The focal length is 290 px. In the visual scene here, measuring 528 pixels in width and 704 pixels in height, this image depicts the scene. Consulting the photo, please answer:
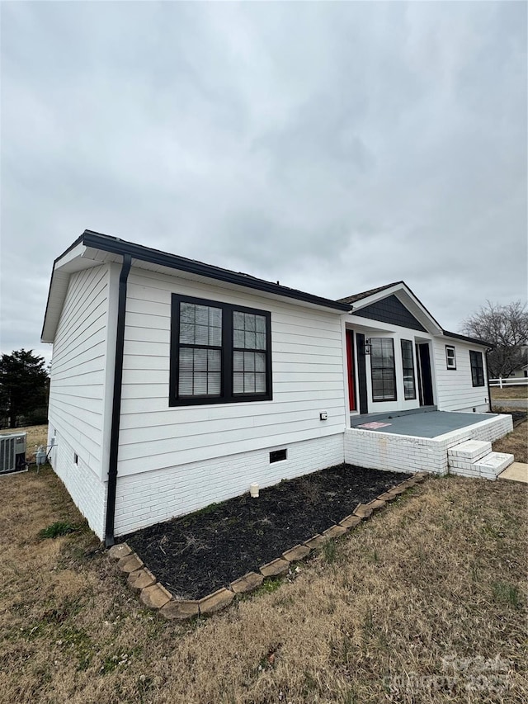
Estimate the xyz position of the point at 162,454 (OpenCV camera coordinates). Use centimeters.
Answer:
(-120, 121, 349)

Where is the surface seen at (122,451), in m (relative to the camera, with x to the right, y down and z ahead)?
(-1.54, 1.09, 3.20)

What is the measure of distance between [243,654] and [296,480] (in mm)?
3283

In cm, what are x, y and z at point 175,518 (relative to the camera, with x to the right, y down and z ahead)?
(-108, 203, 358)

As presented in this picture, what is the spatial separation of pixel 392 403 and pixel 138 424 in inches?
262

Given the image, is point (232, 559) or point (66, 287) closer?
point (232, 559)

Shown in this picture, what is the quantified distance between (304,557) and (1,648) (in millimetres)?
2195

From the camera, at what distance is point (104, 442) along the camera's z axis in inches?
122

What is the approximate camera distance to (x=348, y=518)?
3352mm

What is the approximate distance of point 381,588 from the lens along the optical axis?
2219 millimetres

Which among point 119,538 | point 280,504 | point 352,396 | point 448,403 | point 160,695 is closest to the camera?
point 160,695

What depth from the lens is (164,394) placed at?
11.6 feet

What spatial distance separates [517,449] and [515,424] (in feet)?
13.2

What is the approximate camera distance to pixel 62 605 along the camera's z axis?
7.38 ft

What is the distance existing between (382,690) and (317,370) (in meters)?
4.30

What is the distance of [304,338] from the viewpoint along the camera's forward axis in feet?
17.6

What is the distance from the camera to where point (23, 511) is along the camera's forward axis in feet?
14.0

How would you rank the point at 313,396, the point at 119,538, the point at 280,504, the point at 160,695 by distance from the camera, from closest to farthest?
1. the point at 160,695
2. the point at 119,538
3. the point at 280,504
4. the point at 313,396

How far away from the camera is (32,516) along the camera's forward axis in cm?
409

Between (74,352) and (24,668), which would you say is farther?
(74,352)

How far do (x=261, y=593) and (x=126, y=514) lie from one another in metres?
1.79

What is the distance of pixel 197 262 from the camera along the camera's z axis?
3736 mm

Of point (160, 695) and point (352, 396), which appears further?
point (352, 396)
